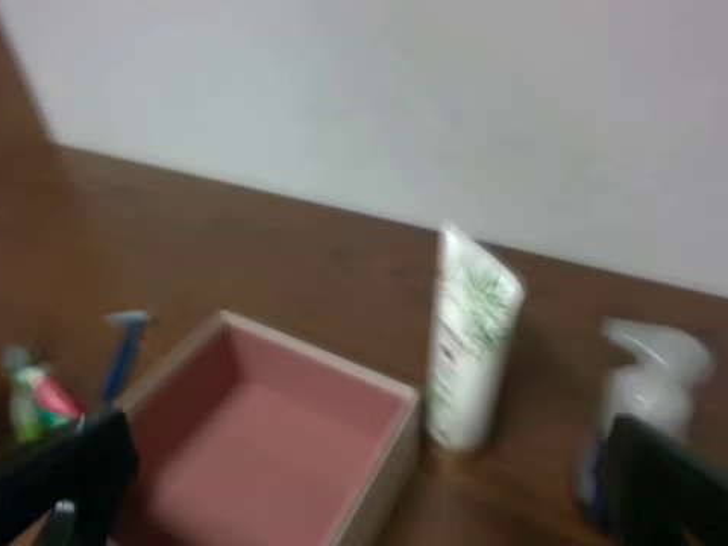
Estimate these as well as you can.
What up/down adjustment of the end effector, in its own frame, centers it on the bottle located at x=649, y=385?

0.116 m down

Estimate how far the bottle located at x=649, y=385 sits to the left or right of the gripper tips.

0.175 m to the right

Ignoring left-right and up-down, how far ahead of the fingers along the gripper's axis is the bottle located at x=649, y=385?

0.171 m

